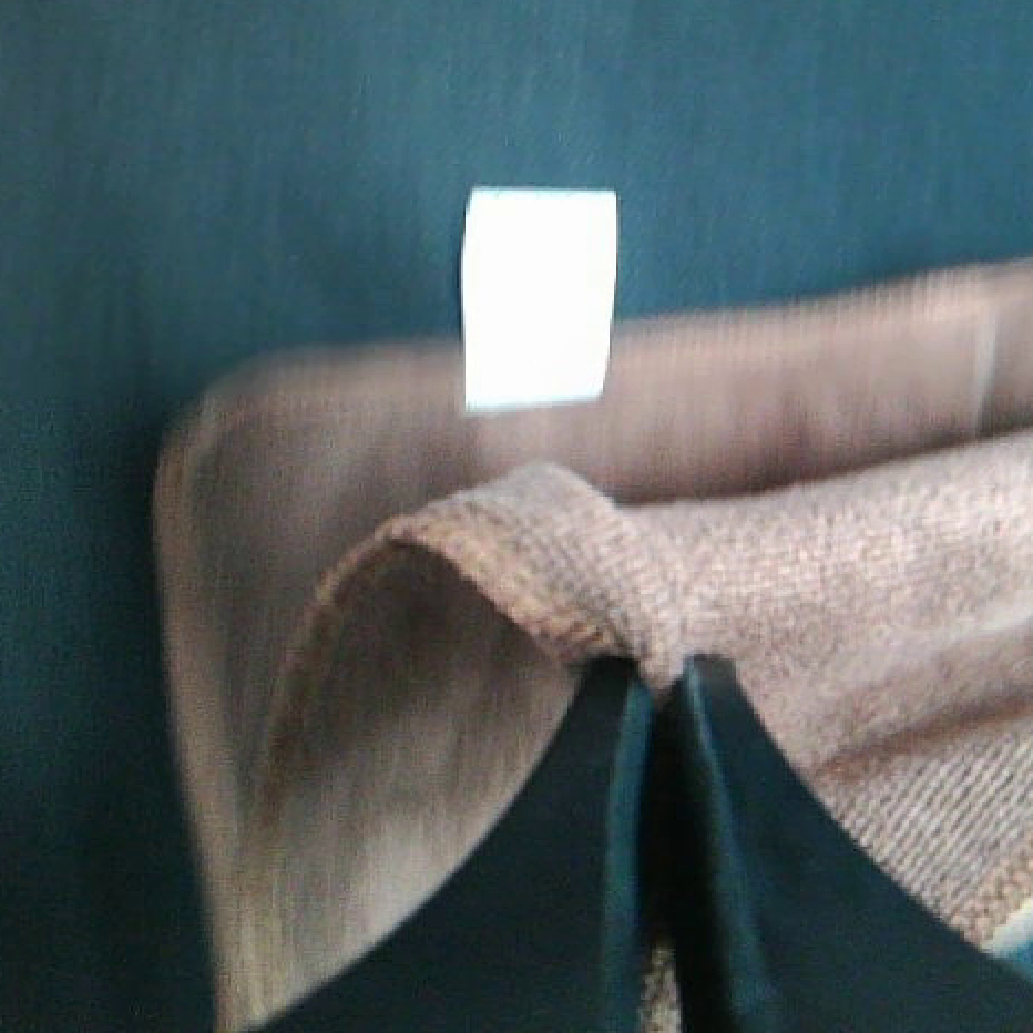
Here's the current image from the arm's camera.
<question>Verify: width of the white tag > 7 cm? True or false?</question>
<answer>False.</answer>
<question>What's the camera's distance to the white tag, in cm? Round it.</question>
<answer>21</answer>
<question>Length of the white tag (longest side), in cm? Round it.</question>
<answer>4</answer>
